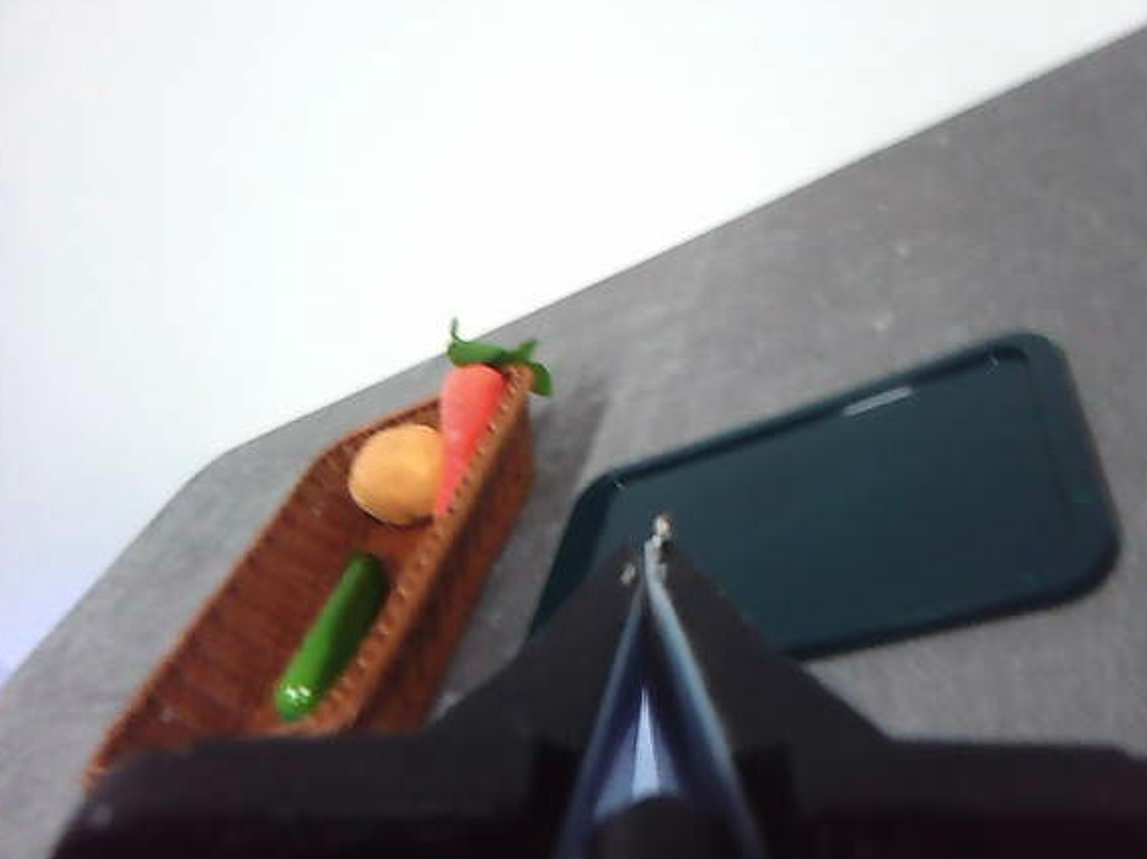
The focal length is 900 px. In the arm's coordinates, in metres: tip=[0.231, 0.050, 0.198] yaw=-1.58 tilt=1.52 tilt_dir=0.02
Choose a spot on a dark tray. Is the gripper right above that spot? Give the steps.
Dark tray: pixel (850, 499)
Spot straight below the gripper: below the picture
Error right in the picture ≈ 0.020 m
Error up in the picture ≈ 0.253 m
Picture right, in the arm's axes = (cos(yaw), sin(yaw)) = (cos(-1.58), sin(-1.58)) = (-0.009, -1.000)
Picture up, in the arm's axes = (-sin(yaw), cos(yaw)) = (1.000, -0.009)
Move = error right × picture right + error up × picture up = 0.020 × (-0.009, -1.000) + 0.253 × (1.000, -0.009) = (0.253, -0.022) m
Target = tip + move = (0.231, 0.050) + (0.253, -0.022) = (0.484, 0.028) m
Distance to move = √(0.253² + (-0.022)²) = 0.254 m
Lined up (within 0.02 m)? 0.254 ≥ 0.02, so no
